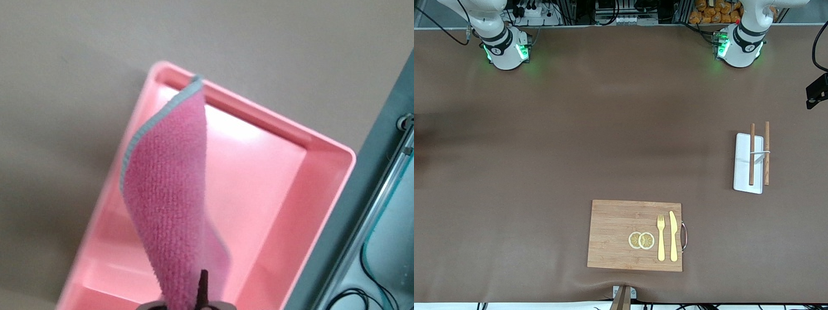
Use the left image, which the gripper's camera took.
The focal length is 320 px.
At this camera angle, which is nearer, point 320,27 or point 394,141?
point 320,27

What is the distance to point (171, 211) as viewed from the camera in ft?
0.423

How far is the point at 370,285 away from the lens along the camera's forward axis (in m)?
1.163

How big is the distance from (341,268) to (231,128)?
0.935 metres

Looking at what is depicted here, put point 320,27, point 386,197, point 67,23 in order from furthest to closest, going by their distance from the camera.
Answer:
point 386,197
point 320,27
point 67,23

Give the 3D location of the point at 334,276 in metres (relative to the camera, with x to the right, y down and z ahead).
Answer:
(0.459, 0.440, 1.122)

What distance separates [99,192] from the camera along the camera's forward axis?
0.418 m

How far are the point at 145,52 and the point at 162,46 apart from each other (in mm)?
22

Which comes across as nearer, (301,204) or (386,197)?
(301,204)

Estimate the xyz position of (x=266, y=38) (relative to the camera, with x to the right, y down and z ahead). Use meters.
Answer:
(0.077, -0.150, 0.419)

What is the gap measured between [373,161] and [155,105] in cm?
100.5

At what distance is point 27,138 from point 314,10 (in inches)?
15.74

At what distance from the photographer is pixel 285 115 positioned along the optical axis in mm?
437

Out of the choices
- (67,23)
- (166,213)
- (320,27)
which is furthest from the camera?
(320,27)

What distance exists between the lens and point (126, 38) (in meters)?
0.397

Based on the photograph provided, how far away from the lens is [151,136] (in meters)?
0.140

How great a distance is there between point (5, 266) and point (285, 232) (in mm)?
370

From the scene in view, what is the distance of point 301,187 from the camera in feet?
1.398

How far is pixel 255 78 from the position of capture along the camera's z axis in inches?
16.71

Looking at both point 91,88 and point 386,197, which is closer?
point 91,88

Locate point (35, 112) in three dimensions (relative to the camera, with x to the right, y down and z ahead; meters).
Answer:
(-0.209, -0.051, 0.395)

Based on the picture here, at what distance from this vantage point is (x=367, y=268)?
114.2 cm

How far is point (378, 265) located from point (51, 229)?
3.792 feet
